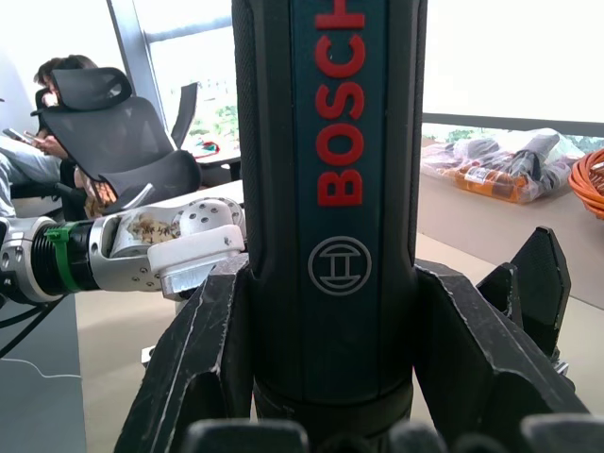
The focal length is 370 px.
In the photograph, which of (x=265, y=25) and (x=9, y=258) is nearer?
(x=265, y=25)

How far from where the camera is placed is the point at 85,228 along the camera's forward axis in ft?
0.916

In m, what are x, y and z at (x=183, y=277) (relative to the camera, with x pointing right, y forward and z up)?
(-0.059, 0.182, -0.028)

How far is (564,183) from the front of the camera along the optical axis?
53.3 centimetres

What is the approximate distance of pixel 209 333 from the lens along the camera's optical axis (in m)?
0.060

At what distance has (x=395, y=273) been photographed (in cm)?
6.9

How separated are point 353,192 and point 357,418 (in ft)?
0.152

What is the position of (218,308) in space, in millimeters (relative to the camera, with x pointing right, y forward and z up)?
(-15, 66, -15)

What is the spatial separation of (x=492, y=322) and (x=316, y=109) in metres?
0.046

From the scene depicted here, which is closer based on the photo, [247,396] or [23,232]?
[247,396]

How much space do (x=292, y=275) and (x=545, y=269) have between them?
0.159m

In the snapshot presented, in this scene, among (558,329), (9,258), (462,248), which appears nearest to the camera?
(558,329)

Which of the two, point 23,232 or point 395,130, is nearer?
point 395,130

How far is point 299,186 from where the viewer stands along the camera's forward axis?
64 mm

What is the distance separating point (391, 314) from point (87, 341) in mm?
359

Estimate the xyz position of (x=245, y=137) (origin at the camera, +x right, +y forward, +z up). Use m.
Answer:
(-0.010, 0.066, 0.015)

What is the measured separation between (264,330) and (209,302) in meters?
0.015

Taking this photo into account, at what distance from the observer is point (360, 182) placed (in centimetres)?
6.3

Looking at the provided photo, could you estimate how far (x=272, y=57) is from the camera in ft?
0.199

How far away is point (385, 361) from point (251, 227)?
0.038 metres

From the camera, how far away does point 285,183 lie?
0.210 feet

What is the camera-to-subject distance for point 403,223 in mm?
67

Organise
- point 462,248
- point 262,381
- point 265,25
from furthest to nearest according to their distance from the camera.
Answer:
point 462,248 > point 262,381 > point 265,25
